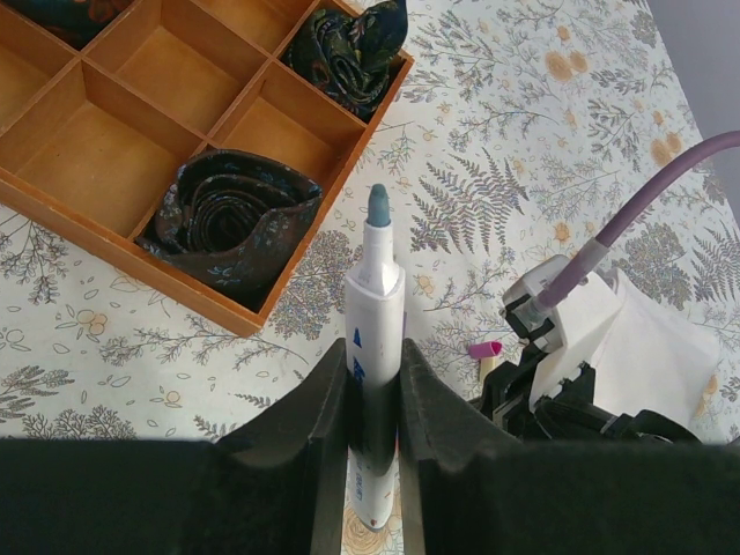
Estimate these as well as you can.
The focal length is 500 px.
The extra depth of the surface at <643, 368> over the surface at <285, 200> is 5.6 inches.
Measured from the camera, the surface at <427, 256> sits behind the surface at <148, 287> by 4.0 inches.
The distance separating the surface at <285, 200> and the surface at <427, 256> is roughly 5.9 inches.
Given the surface at <342, 52> and the surface at <589, 420>, the farther one from the lens is the surface at <342, 52>.
The distance between the camera and the surface at <51, 238> comes out to 12.1 inches.
The vector from the surface at <51, 238> to the surface at <148, 287> has a length of 2.5 inches.
The direct distance between the surface at <643, 368> and the surface at <342, 52> works out to 15.3 inches.
